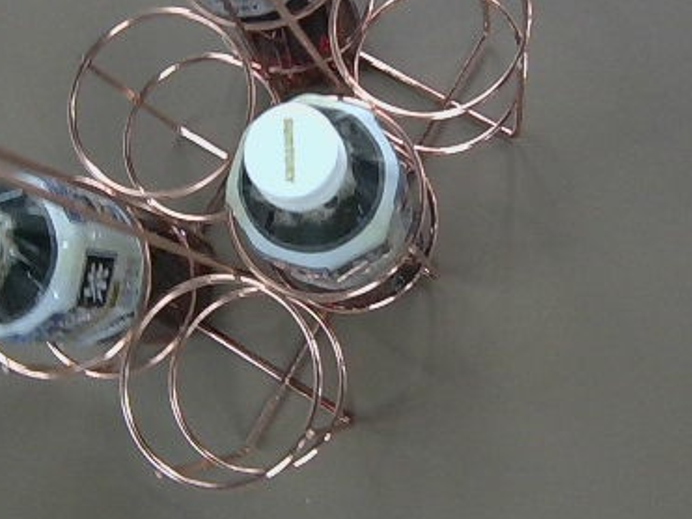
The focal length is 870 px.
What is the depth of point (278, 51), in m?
0.459
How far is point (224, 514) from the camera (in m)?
0.489
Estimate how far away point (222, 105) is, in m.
0.529
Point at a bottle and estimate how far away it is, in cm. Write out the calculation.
Pixel: (325, 206)
Edge pixels: (248, 249), (404, 160)
Size in the image = √((404 - 248)² + (249 - 160)²) = 180 px
Actual size ≈ 7.1 cm
Distance from the camera = focal length × actual size / size in the image = 870 × 7.1 / 180 = 34.3 cm
